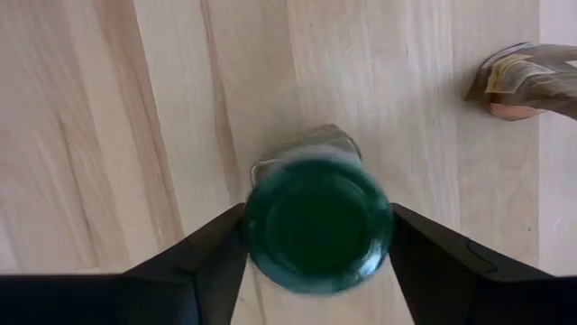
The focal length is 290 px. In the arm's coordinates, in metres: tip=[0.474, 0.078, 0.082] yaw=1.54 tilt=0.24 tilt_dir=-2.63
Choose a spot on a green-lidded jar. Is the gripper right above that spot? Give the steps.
Green-lidded jar: at (316, 224)
Where the gripper would land: (317, 213)
Offset right in the picture ≈ 0.000 m
Offset up in the picture ≈ 0.003 m
Picture right, in the arm's axes = (cos(yaw), sin(yaw)) = (cos(1.54), sin(1.54)) = (0.031, 1.000)
Picture up, in the arm's axes = (-sin(yaw), cos(yaw)) = (-1.000, 0.031)
Move = offset right × picture right + offset up × picture up = 0.000 × (0.031, 1.000) + 0.003 × (-1.000, 0.031) = (-0.003, 0.000) m
New position = tip + move = (0.474, 0.078) + (-0.003, 0.000) = (0.471, 0.078) m
Length of the move = √((-0.003)² + 0.000²) = 0.003 m
Lined up (within 0.02 m)? 0.003 < 0.02, so yes
